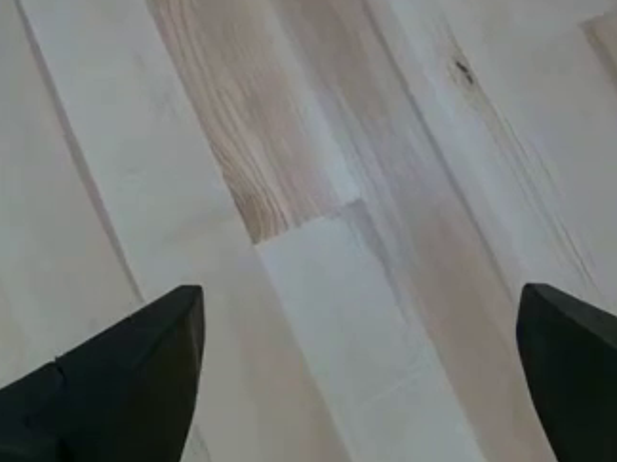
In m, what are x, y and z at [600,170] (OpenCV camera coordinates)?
(0.113, -0.024, 0.238)

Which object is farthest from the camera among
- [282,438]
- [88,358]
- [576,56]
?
[576,56]

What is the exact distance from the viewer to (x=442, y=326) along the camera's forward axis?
22.7 centimetres

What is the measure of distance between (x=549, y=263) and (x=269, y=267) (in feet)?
0.343

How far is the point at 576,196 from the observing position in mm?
236

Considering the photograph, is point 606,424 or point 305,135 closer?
point 606,424

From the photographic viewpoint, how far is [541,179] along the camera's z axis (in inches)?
9.31

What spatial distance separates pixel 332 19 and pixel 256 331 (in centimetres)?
12.3

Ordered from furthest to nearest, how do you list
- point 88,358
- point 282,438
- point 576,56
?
point 576,56 → point 282,438 → point 88,358

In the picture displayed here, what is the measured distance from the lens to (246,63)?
23.5cm

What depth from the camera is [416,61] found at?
24.0 cm

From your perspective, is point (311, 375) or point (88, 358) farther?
point (311, 375)

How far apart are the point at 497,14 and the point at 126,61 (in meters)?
0.147

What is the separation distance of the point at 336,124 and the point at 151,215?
0.251 feet

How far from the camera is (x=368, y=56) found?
0.239 metres

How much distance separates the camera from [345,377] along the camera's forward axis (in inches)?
8.77

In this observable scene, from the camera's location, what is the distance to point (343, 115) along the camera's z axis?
235mm

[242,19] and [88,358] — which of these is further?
[242,19]

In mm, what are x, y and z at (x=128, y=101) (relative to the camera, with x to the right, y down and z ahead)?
(-68, -49, 231)

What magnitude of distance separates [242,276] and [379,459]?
0.080m

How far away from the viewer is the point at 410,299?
0.746 ft

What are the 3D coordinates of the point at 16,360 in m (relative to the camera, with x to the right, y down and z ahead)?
(-0.102, 0.045, 0.217)

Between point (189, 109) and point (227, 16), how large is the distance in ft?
0.133
